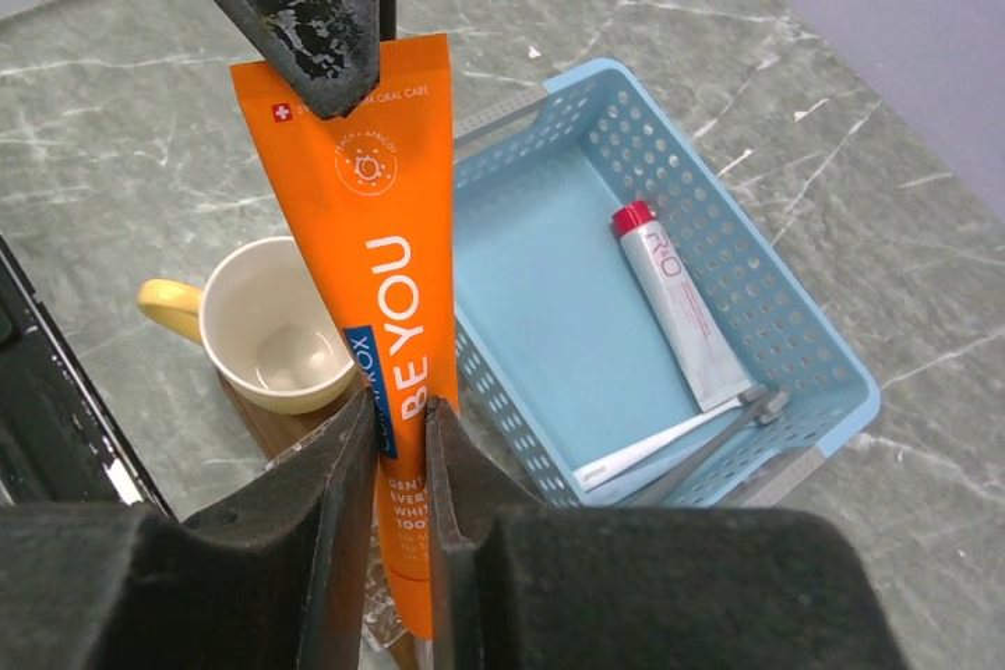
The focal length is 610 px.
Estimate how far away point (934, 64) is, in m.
0.526
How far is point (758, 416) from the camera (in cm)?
43.6
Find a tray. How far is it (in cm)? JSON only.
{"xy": [567, 363], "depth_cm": 43.9}
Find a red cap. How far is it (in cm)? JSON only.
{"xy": [633, 215], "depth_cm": 45.3}
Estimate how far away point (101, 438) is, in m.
0.379
